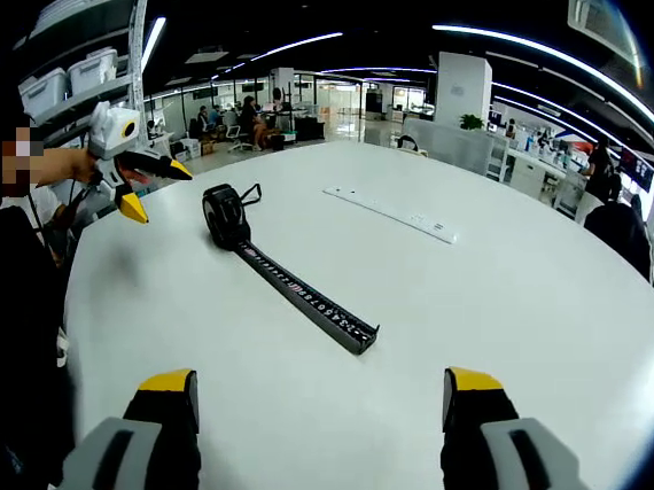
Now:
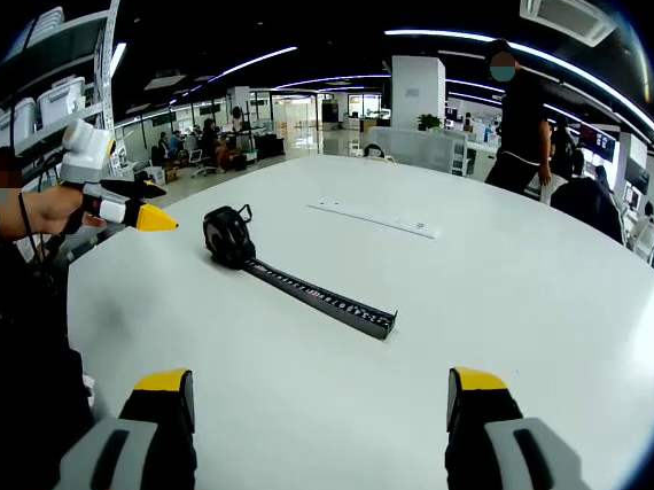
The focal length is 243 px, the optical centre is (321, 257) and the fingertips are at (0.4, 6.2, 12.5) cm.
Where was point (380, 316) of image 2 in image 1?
[359, 327]
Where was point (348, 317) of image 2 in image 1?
[324, 322]
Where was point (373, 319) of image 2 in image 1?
[351, 329]
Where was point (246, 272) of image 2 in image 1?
[236, 255]
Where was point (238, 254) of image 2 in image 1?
[231, 234]
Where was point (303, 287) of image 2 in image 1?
[287, 279]
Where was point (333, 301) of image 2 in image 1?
[313, 300]
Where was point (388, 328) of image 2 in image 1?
[365, 342]
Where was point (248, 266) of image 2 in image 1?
[240, 249]
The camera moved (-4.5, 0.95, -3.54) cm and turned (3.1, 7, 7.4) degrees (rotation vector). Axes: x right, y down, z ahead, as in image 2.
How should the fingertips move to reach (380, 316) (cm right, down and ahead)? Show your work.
Match in image 1: (359, 327)
Lens distortion: small
Without the rotation = (359, 327) rotated by (-3.1, -7, -7.4) degrees = (339, 337)
Shift in x = 339 − 380 = -41 px
Pixels from centre = 339 − 321 = 18 px
Depth = (focal length × move right − pixels from centre × move ahead) ÷ shift = (243 × (-4.5) − 18 × (-3.54)) ÷ (-41) = (-1093.5 − (-63.72)) ÷ (-41) = -1029.78 ÷ (-41) = 25.1 cm
Right of the camera ≈ 6.3 cm
Down from the camera ≈ 6.3 cm
From the fingertips = (right, down, depth) − fingertips = (6.3, 6.3, 25.1) − (0.4, 6.2, 12.5) = (5.9, 0.1, 12.6) cm
Is that point where the fingertips would close? no
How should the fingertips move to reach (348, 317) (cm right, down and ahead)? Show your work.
Match in image 1: (324, 322)
Lens distortion: small
Without the rotation = (324, 322) rotated by (-3.1, -7, -7.4) degrees = (303, 338)
Shift in x = 303 − 348 = -45 px
Pixels from centre = 303 − 321 = -18 px
Depth = (focal length × move right − pixels from centre × move ahead) ÷ shift = (243 × (-4.5) − (-18) × (-3.54)) ÷ (-45) = (-1093.5 − 63.72) ÷ (-45) = -1157.22 ÷ (-45) = 25.7 cm
Right of the camera ≈ 2.9 cm
Down from the camera ≈ 6.5 cm
From the fingertips = (right, down, depth) − fingertips = (2.9, 6.5, 25.7) − (0.4, 6.2, 12.5) = (2.5, 0.3, 13.2) cm
Is that point where the fingertips would close? no
